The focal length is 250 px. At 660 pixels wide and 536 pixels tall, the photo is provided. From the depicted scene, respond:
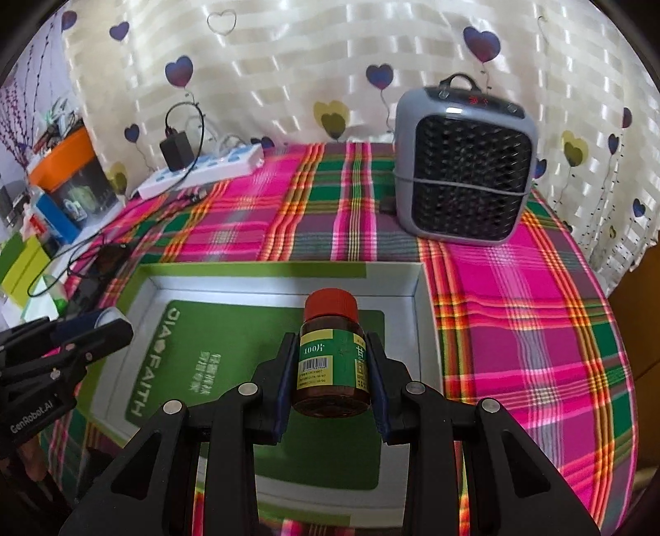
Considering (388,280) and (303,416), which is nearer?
(303,416)

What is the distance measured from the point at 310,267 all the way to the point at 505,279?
0.162m

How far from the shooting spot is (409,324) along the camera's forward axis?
162 mm

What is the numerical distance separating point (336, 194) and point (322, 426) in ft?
0.781

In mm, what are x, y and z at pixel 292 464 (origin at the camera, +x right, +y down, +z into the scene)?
(-20, 105, 112)

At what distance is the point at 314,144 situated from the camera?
0.402m

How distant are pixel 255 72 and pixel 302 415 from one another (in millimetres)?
455

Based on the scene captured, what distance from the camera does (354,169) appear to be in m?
0.323

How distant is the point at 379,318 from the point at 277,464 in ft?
0.376

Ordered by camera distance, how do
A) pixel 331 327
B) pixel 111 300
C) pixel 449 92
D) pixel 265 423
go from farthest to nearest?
pixel 111 300
pixel 449 92
pixel 331 327
pixel 265 423

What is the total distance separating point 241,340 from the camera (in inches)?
6.59

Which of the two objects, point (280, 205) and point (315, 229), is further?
point (280, 205)

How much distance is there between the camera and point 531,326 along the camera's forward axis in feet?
0.475

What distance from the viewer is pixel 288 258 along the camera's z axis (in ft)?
0.718

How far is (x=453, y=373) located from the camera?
0.446 ft

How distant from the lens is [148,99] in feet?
1.051

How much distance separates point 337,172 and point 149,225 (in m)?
0.285

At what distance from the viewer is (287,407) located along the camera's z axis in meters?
0.081

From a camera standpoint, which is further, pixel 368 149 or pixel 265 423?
pixel 368 149

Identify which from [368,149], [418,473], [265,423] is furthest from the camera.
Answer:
[368,149]

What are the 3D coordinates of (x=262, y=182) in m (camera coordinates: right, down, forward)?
(-0.091, -0.129, 0.326)

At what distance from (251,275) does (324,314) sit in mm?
87

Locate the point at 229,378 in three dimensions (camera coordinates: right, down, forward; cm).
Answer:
(-6.5, 6.7, 15.0)
